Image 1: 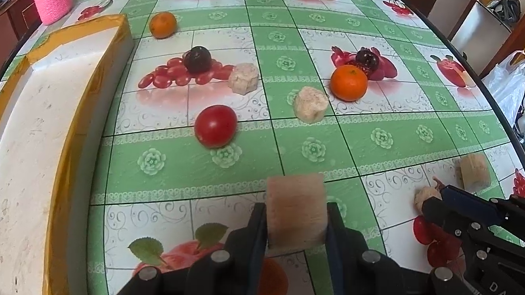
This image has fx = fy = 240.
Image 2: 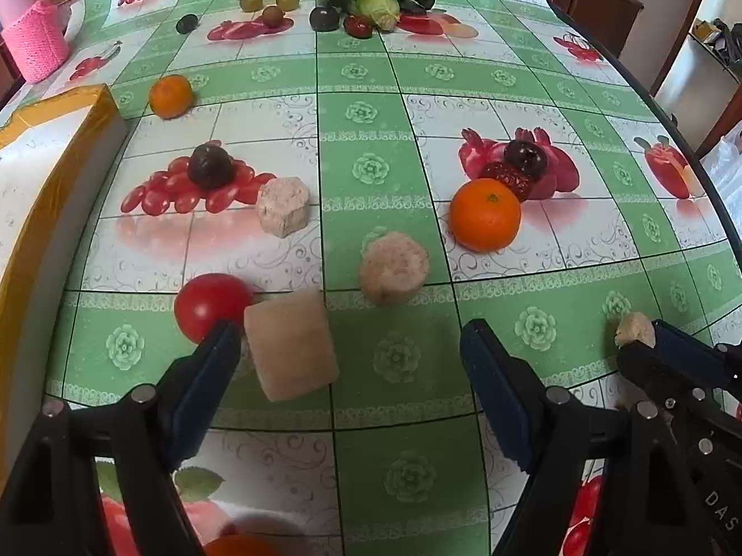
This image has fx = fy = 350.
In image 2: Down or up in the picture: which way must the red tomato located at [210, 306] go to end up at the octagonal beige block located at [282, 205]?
Up
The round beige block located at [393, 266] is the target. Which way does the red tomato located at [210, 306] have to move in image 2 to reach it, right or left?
Right
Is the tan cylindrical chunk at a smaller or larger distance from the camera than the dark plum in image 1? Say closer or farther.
Closer
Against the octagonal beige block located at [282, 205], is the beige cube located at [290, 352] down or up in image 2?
Down
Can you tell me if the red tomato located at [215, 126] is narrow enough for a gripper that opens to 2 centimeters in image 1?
No
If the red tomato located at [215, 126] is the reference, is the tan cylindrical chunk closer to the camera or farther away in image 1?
Closer
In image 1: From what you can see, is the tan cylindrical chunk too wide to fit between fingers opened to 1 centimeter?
Yes
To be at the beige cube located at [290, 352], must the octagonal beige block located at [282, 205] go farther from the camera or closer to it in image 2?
Closer
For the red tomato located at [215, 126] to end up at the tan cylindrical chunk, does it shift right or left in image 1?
Right
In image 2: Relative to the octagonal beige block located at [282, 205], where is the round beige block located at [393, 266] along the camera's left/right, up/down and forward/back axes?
Right by 4.8 centimeters; down by 2.6 centimeters; back by 1.2 centimeters
